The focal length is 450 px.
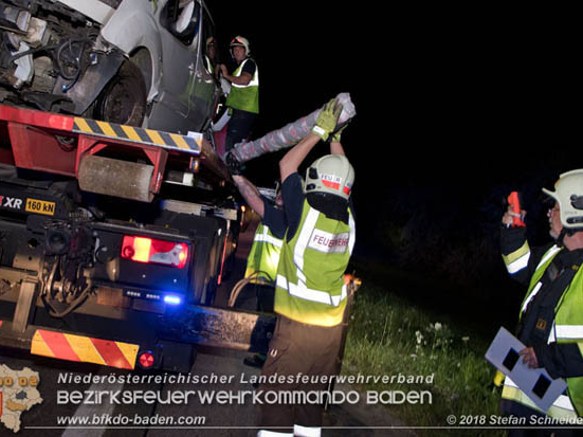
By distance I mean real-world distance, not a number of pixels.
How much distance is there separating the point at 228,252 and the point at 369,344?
2130mm

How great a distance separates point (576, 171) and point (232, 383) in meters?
3.25

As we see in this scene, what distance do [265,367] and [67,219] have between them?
5.65 ft

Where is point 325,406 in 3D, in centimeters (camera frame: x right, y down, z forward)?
(29, 160, 386)

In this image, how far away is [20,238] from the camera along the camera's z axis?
3285mm

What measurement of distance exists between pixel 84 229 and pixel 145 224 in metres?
0.55

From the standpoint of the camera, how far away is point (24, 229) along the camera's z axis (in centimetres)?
329

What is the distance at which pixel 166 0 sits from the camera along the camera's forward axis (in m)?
4.08

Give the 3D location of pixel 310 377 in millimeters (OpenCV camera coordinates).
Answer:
(126, 1061, 3030)

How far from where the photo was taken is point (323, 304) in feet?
9.90

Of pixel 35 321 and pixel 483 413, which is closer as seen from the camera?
pixel 35 321

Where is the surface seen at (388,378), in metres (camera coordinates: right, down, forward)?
(1.08, 1.78, 5.09)

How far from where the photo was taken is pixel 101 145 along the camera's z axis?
2.93 metres

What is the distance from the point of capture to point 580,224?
282 centimetres

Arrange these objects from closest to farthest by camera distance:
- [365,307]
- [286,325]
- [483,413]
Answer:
[286,325] → [483,413] → [365,307]

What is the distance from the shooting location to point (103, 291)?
11.0 ft

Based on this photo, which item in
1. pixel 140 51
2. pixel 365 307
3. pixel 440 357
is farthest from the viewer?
pixel 365 307

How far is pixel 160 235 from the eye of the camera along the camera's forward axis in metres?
3.33

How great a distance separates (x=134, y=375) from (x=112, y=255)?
124cm

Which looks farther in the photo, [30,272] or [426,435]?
[426,435]

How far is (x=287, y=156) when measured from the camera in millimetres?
3034

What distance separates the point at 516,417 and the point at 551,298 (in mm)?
825
